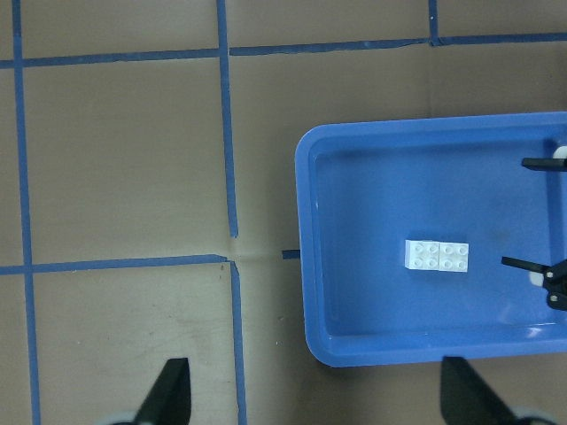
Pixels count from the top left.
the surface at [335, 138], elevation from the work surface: 2.7 cm
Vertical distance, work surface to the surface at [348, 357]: 3.1 cm
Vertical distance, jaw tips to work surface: 32.0 cm
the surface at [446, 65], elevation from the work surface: 0.0 cm
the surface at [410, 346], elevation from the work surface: 2.3 cm
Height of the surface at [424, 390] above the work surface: 0.0 cm
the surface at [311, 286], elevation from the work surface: 3.2 cm
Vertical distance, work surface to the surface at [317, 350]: 3.2 cm
